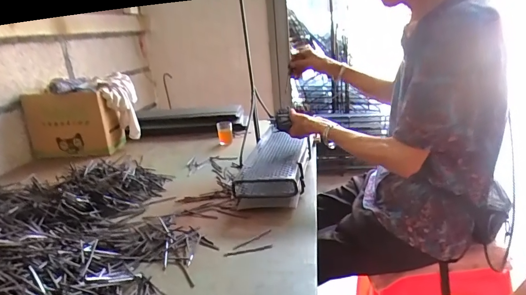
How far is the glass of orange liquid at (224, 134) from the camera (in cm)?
134.4
